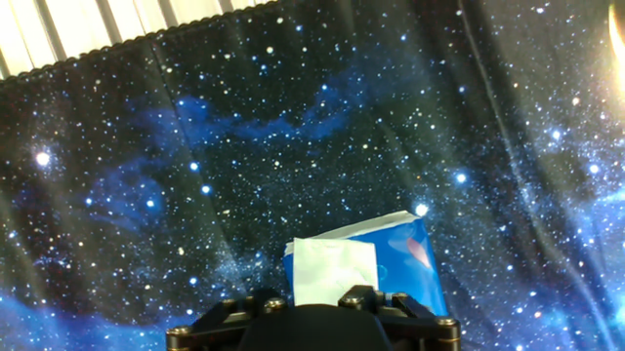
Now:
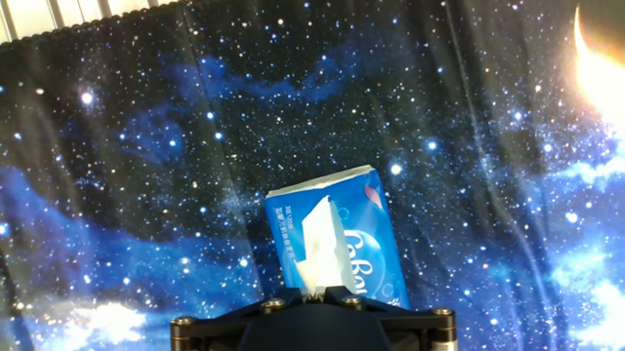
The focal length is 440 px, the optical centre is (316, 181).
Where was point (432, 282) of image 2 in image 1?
[477, 341]
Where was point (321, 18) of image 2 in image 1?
[317, 41]
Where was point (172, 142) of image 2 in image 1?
[150, 203]
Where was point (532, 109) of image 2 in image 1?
[572, 126]
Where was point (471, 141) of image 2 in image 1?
[507, 170]
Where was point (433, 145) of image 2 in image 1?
[462, 178]
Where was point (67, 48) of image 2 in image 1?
[15, 101]
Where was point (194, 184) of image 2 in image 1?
[180, 251]
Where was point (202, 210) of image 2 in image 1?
[192, 281]
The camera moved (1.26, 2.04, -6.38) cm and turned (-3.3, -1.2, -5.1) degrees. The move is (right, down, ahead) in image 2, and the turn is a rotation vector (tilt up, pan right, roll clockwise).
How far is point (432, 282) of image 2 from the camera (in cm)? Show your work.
Match in image 1: (477, 341)
Lens distortion: small
With the camera's turn undone = (477, 341) rotated by (3.3, 1.2, 5.1) degrees = (471, 328)
Disparity in y = 328 - 282 = 46 px
Pixels from centre = 328 - 181 = 147 px
Depth = (focal length * move down - pixels from centre * move ahead) / disparity = (440 * 2.04 - 147 * (-6.38)) / 46 = (897.6 - (-937.86)) / 46 = 1835.46 / 46 = 39.9 cm
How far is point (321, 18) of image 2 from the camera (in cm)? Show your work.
Match in image 1: (317, 41)
Lens distortion: small
With the camera's turn undone = (317, 41) rotated by (3.3, 1.2, 5.1) degrees = (340, 14)
Disparity in x = 340 - 321 = 19 px
Pixels from centre = 340 - 316 = 24 px
Depth = (focal length * move right - pixels from centre * move ahead) / disparity = (440 * 1.26 - 24 * (-6.38)) / 19 = (554.4 - (-153.12)) / 19 = 707.52 / 19 = 37.2 cm
